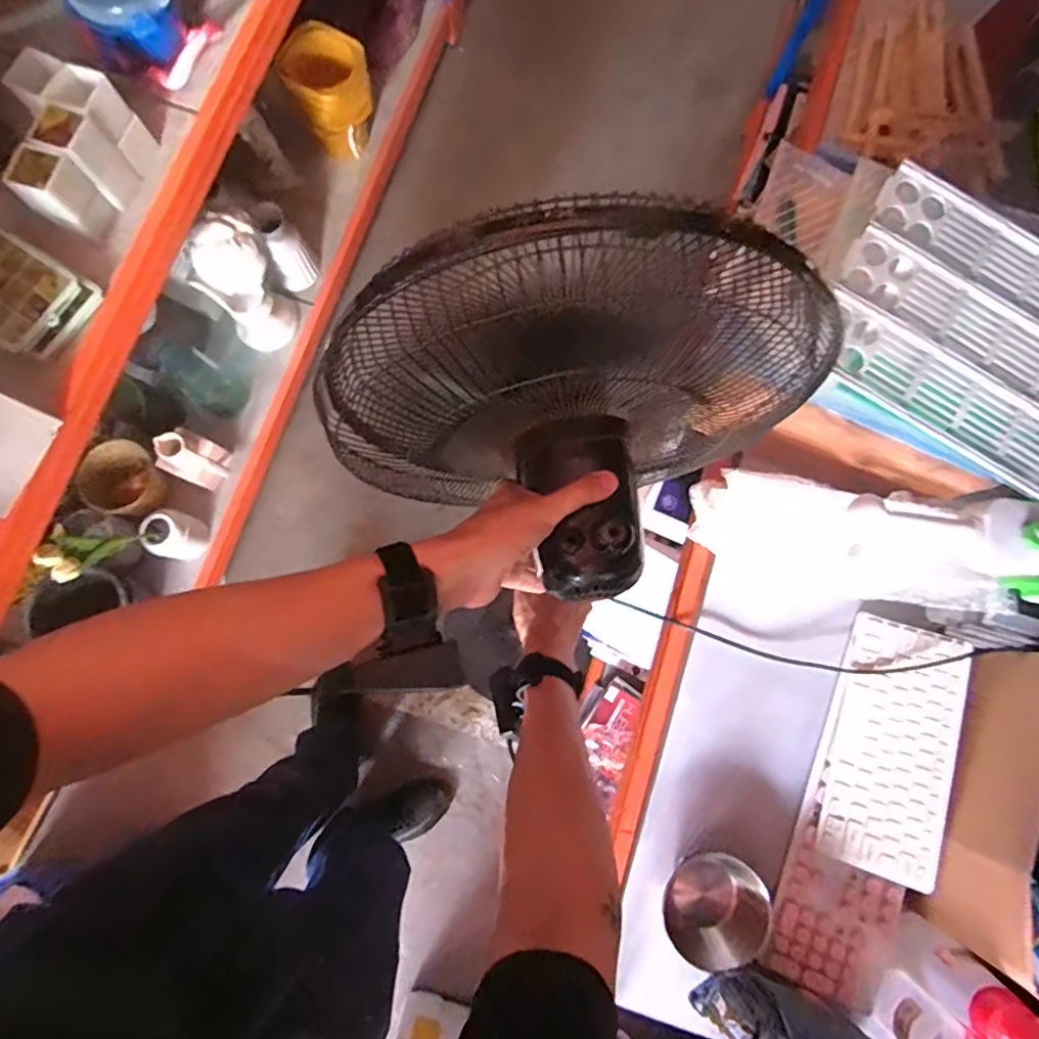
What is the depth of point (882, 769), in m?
0.69
